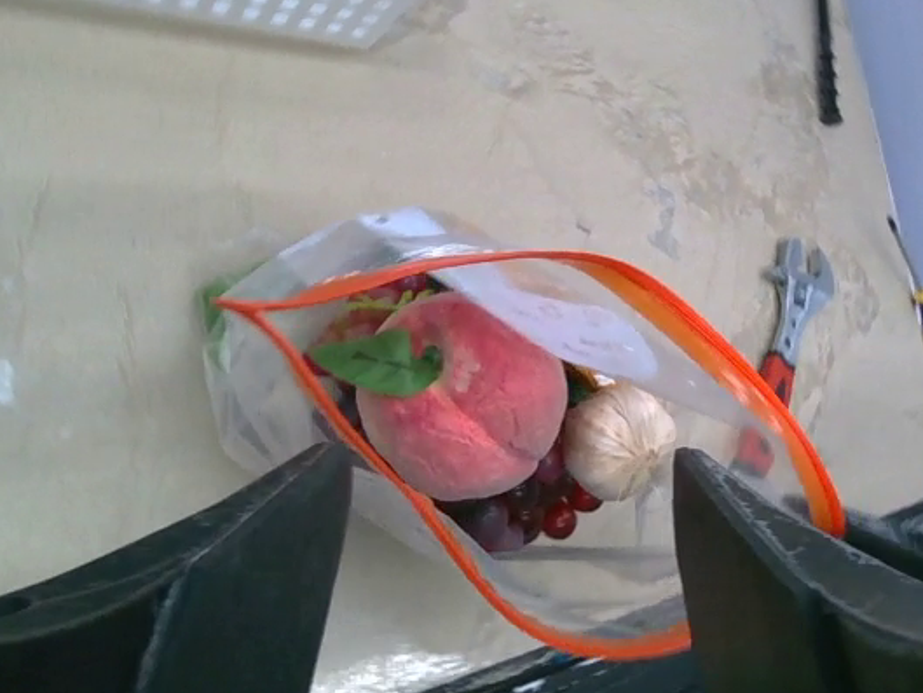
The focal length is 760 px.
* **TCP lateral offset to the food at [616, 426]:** 1.3 inches right.
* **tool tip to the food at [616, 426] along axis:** 3.3 inches.
